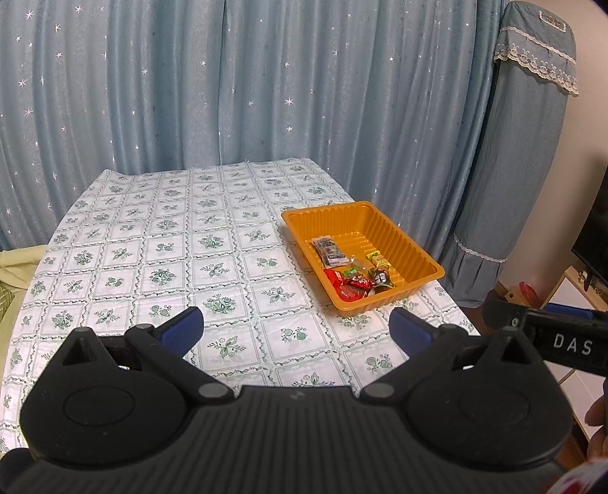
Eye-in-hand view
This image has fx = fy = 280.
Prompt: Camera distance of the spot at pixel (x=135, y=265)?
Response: I'd say 50.3 centimeters.

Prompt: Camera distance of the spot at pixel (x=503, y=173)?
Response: I'd say 101.4 centimeters.

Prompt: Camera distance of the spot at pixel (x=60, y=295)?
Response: I'd say 40.5 centimeters.

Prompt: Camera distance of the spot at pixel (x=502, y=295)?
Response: I'd say 139.6 centimeters.

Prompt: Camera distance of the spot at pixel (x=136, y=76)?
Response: I'd say 70.5 centimeters.

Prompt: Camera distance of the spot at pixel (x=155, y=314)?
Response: I'd say 41.5 centimeters.

